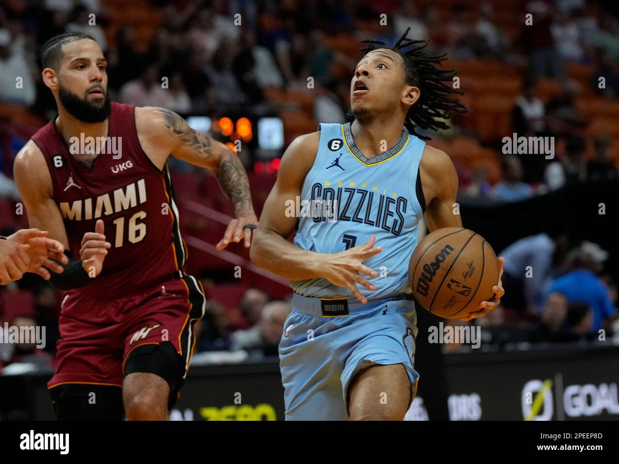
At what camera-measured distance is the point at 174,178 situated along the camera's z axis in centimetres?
1121

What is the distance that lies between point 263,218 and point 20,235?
1.19 m

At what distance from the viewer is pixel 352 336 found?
15.2 ft

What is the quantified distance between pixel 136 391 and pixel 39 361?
3.21 m

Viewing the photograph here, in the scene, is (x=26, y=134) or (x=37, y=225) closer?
(x=37, y=225)

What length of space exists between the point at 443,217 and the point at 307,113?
31.5 feet

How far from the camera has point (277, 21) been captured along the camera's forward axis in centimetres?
1570

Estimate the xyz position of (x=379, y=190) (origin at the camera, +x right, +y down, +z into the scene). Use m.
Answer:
(0.35, -0.21, 4.82)

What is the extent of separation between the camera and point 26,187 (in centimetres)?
503

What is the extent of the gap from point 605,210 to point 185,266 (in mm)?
5285

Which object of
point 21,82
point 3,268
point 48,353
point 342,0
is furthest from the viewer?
point 342,0

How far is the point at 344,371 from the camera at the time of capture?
4.59 m

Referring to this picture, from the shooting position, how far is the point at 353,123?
5156mm

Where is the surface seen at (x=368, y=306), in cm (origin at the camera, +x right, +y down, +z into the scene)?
(29, 36, 472)

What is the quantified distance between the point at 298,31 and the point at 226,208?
5536 mm

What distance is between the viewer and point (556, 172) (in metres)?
13.7

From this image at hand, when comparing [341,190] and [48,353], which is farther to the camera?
[48,353]

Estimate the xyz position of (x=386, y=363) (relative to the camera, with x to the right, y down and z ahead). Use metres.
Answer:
(0.35, 0.61, 4.43)

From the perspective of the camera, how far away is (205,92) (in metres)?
12.7

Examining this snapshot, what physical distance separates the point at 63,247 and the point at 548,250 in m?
7.88

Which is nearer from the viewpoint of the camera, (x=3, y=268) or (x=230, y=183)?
(x=3, y=268)

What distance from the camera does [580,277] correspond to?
1006cm

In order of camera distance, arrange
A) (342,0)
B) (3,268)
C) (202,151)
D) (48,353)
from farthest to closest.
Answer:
(342,0)
(48,353)
(202,151)
(3,268)
